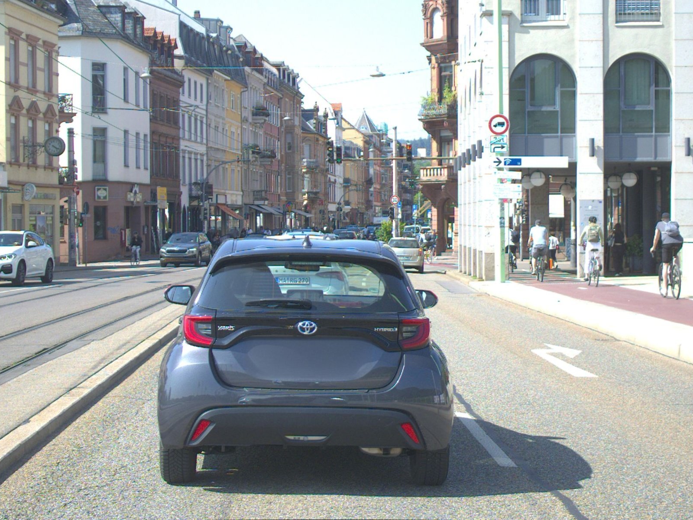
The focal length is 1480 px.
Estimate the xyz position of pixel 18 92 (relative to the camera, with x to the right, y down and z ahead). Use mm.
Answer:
(-14732, -7492, 66366)

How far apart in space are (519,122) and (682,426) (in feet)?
97.6

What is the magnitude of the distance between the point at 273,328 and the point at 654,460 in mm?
3377

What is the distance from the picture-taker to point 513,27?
41316 millimetres

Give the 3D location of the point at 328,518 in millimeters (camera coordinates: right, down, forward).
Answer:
(-98, 1375, 7953)

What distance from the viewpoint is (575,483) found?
9.29 meters

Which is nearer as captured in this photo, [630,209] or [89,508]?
[89,508]

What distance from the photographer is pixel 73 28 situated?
2922 inches

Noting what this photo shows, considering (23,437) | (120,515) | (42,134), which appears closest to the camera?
(120,515)

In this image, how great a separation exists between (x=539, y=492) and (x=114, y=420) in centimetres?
420

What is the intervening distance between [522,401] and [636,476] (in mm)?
4235

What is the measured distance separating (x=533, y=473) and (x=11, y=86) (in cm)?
5970

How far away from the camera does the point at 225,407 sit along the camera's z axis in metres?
8.25

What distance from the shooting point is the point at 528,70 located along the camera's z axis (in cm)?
4506

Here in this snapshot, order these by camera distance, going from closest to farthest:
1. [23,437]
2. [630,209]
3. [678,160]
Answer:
[23,437] < [678,160] < [630,209]

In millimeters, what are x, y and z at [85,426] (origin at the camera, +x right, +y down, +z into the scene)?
(-1994, 1260, 11309)

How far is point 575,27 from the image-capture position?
147 feet

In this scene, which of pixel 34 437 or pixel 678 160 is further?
pixel 678 160

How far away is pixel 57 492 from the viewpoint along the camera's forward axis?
8.60m

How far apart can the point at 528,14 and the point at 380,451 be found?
37.9m

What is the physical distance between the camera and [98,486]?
8.92 meters

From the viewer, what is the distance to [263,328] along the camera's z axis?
837 cm

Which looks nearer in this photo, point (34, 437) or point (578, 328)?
point (34, 437)
